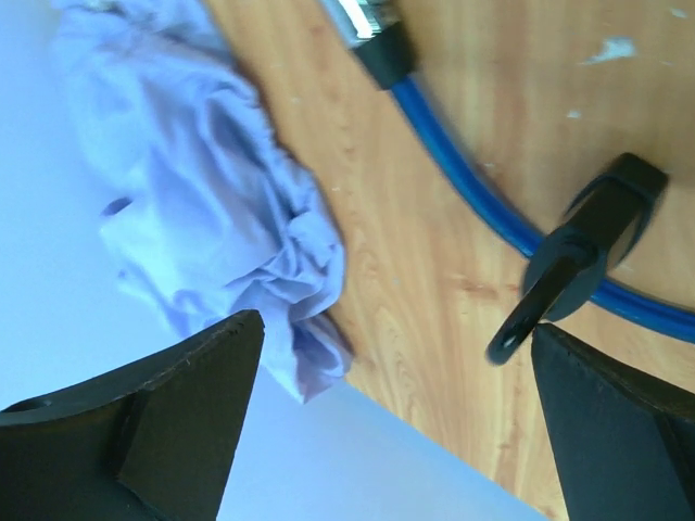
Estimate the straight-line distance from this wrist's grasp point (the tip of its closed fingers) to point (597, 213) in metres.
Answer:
0.08

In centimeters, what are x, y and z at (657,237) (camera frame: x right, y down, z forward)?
(12.6, -1.0, 17.8)

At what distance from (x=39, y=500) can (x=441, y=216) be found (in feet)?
0.76

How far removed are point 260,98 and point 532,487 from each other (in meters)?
0.43

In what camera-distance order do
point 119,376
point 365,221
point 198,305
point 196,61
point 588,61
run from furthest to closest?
point 198,305, point 365,221, point 196,61, point 588,61, point 119,376

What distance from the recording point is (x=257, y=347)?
0.15m

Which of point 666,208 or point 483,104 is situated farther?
point 483,104

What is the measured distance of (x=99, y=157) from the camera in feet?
1.42

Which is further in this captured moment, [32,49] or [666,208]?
[32,49]

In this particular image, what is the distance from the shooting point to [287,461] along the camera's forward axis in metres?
0.61

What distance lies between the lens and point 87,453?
0.07m

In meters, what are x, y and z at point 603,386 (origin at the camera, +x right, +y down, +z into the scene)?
(0.052, 0.026, 0.090)

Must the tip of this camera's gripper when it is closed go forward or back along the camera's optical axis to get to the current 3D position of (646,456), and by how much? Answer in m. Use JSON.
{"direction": "back", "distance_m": 0.075}

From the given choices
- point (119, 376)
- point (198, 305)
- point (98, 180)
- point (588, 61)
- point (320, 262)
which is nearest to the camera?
point (119, 376)

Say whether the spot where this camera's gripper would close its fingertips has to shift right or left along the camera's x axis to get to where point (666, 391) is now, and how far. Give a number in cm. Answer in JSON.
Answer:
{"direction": "right", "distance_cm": 4.6}

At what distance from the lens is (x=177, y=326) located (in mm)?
477

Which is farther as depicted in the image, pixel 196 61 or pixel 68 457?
pixel 196 61

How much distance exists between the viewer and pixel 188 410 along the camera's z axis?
0.10 meters

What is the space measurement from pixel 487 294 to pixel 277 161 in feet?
0.56

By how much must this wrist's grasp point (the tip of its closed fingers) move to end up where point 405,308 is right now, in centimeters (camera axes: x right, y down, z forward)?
(3.2, 1.9, 22.7)

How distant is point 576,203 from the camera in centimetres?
17.6

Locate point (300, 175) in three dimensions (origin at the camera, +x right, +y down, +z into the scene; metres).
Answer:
(-0.032, -0.060, 0.336)

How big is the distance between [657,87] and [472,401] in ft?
1.04

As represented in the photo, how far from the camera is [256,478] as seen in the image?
1.999 feet

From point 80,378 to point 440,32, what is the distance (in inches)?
22.99

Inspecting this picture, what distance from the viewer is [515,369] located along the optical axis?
0.32 metres

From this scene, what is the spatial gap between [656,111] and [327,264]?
28.3cm
